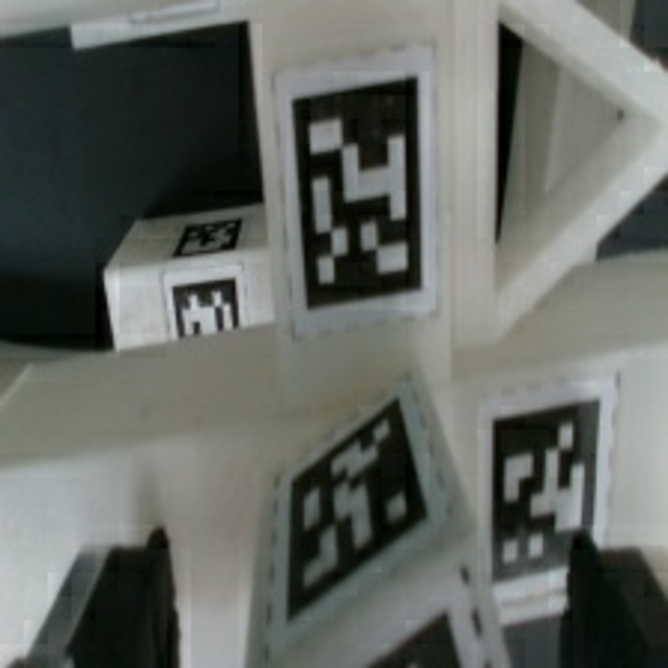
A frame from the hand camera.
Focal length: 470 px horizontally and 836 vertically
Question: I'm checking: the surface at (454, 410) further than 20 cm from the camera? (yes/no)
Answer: No

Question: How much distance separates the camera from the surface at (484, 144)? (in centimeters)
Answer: I'd estimate 9.3 cm.

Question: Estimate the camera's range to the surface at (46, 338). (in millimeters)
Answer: Roughly 189 mm from the viewpoint.

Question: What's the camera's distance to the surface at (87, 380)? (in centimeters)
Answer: About 11.0 cm from the camera.

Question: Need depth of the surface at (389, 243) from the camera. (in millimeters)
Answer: Looks like 87 mm.

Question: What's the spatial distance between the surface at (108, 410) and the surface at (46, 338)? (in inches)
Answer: 4.4 in

